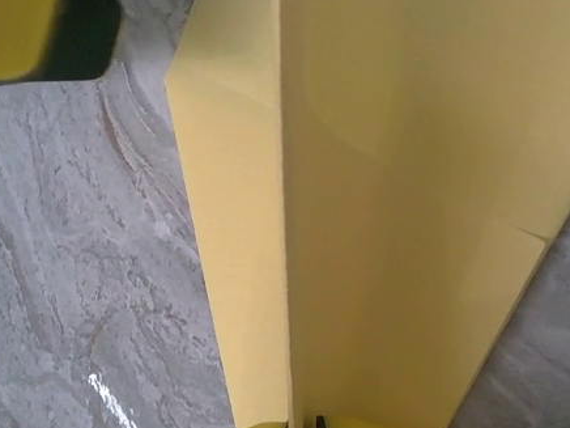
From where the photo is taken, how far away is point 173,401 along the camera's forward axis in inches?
4.63

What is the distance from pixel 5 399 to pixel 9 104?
93 mm

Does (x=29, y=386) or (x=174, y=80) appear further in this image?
(x=29, y=386)

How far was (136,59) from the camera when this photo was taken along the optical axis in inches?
5.25

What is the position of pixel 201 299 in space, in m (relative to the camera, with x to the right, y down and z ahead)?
(-0.019, 0.019, 0.115)

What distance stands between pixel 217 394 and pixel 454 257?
61 millimetres

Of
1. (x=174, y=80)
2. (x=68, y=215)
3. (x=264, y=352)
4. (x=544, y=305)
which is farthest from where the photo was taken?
(x=68, y=215)

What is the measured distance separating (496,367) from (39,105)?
14.3 centimetres

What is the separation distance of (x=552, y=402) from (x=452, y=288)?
0.023 metres

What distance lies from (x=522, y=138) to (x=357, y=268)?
3.5 cm

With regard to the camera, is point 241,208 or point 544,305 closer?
point 544,305

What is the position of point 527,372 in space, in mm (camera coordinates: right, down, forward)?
(38, 25, 77)

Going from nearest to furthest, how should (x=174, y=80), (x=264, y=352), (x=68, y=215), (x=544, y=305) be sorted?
(x=544, y=305) < (x=264, y=352) < (x=174, y=80) < (x=68, y=215)

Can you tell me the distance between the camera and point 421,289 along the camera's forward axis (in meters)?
0.085

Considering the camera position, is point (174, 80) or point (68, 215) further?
point (68, 215)

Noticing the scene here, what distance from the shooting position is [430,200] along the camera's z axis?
86mm

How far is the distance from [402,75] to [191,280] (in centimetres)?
6.4

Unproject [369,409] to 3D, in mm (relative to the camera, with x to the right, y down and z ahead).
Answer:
(15, 35, 89)

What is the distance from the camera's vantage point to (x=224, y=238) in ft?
0.366

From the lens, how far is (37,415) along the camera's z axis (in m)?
0.147

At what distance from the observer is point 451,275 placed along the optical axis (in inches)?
3.25

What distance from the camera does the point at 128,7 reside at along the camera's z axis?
136 mm

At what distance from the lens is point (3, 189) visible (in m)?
0.165
